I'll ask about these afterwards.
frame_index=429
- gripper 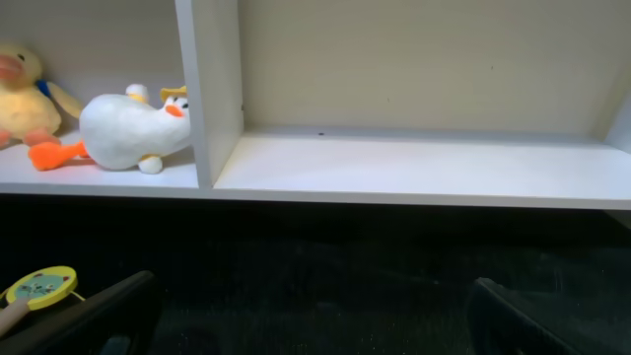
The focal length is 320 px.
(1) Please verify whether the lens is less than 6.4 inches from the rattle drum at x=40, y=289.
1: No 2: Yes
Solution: 1
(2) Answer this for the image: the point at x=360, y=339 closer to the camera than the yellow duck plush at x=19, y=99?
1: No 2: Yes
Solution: 2
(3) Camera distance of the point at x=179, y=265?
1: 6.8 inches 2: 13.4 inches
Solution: 2
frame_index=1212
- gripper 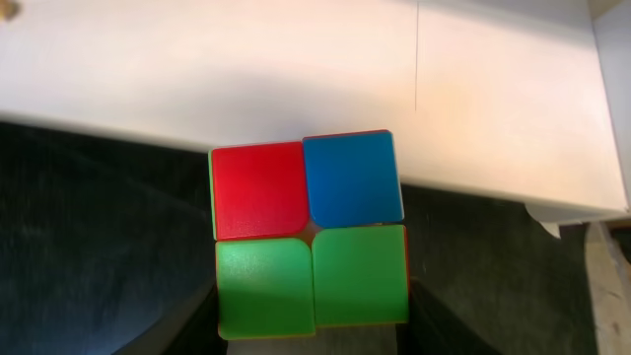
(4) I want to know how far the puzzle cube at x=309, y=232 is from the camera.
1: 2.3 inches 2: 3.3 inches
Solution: 2
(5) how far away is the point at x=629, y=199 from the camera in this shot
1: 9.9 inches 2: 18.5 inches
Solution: 1
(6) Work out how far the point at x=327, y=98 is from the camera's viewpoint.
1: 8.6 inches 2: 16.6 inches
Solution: 1
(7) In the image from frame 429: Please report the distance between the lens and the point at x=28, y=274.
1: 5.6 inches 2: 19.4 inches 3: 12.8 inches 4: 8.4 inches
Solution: 3
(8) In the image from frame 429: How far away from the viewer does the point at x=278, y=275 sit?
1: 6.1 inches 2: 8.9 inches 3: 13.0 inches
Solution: 3
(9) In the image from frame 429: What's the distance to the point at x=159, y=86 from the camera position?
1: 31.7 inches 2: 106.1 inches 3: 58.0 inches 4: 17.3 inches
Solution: 4
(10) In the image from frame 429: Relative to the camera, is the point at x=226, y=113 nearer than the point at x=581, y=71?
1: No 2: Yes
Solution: 2
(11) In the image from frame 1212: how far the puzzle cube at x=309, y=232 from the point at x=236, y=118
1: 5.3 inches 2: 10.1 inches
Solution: 1
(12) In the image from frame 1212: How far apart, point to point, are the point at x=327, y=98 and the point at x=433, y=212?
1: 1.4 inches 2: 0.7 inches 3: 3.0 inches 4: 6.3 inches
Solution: 4
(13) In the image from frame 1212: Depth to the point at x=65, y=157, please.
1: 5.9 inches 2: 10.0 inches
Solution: 2
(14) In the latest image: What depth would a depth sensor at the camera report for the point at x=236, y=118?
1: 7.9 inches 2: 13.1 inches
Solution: 1
